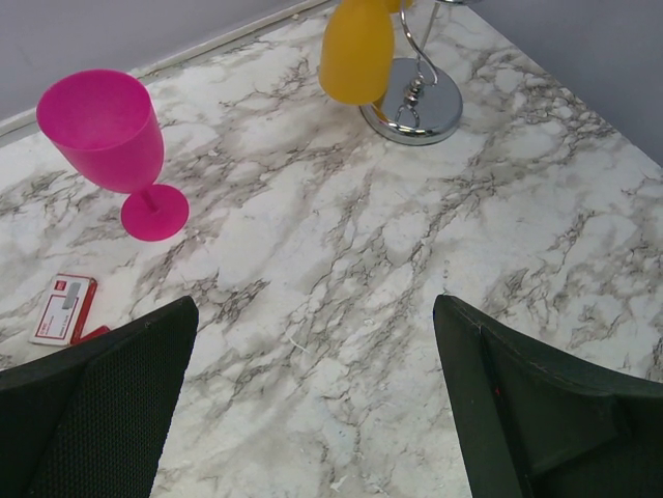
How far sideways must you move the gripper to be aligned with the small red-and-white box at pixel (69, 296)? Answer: 25.5 cm left
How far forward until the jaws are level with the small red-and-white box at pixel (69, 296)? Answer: ~14.6 cm
